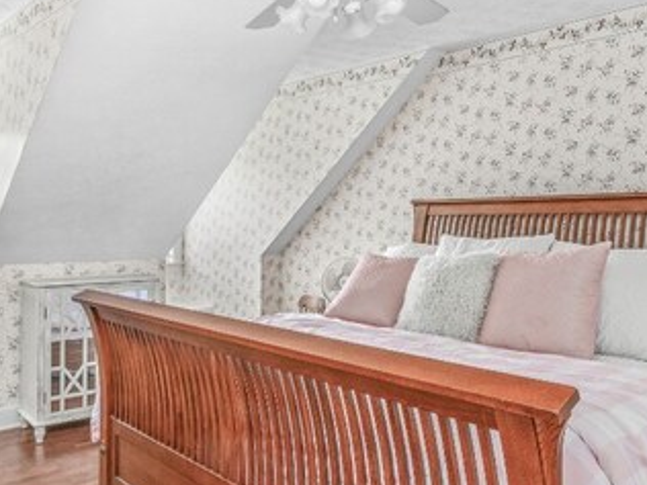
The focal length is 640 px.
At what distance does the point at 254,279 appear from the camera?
5.02 meters

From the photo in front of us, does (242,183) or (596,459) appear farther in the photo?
(242,183)

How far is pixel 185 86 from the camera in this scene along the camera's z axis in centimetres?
361

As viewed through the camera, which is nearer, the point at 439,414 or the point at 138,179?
the point at 439,414

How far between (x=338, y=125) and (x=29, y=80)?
203 centimetres

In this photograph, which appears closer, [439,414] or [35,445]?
[439,414]

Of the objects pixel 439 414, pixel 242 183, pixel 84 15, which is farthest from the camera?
pixel 242 183

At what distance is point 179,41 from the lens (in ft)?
10.8

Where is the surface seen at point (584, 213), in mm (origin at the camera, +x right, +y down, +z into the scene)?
(1321, -147, 3278)

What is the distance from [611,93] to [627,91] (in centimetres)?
8

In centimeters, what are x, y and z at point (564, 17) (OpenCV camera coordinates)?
(127, -119, 339)

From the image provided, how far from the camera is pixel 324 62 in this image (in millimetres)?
4322

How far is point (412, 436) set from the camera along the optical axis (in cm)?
150

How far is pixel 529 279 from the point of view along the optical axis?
261cm

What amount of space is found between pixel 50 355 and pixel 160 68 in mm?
1819

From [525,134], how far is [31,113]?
2.69 metres

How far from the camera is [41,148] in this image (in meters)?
3.41

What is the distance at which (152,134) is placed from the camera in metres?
3.80

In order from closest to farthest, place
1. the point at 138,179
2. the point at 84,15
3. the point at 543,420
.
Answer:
the point at 543,420
the point at 84,15
the point at 138,179

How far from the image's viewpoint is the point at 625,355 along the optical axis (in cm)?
247

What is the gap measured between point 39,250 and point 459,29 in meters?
2.91

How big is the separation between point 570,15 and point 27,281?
11.6ft

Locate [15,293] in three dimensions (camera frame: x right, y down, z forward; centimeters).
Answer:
(-196, 32, 405)
